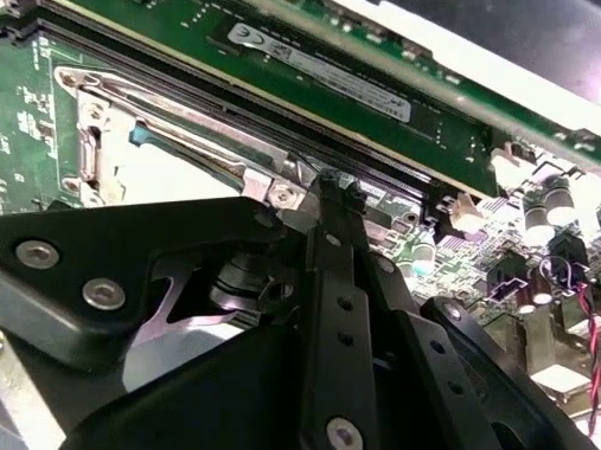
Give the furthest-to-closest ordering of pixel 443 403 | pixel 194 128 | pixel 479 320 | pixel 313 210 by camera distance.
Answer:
1. pixel 479 320
2. pixel 194 128
3. pixel 313 210
4. pixel 443 403

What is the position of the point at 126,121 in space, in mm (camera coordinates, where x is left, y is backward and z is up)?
(58, -156, 34)

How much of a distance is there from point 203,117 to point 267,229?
55 millimetres

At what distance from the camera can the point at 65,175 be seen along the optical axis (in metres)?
0.194

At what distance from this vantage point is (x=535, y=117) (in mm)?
55

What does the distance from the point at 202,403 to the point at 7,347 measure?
0.031m

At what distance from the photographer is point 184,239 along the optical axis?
0.305 feet

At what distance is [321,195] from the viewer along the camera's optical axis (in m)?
0.142

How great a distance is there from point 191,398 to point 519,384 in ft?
0.237

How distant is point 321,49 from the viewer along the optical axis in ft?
0.402

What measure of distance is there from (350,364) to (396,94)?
0.076 metres

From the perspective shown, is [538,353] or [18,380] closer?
[18,380]

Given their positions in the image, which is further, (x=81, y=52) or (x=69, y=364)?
(x=81, y=52)

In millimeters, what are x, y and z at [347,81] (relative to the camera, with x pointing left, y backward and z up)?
(-12, -117, 36)

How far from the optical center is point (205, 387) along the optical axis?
0.068 m

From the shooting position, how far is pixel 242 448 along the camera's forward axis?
6.2 cm

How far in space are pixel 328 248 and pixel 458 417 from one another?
0.052 m

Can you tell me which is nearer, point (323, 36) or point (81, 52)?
point (323, 36)

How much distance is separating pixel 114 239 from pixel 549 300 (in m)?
0.146

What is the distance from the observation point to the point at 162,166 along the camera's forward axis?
0.541 ft

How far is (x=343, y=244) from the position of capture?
0.403 feet

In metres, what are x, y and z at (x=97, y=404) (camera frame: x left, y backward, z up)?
(0.029, -0.067, -0.026)

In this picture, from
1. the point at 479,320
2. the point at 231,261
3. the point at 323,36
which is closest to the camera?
the point at 323,36
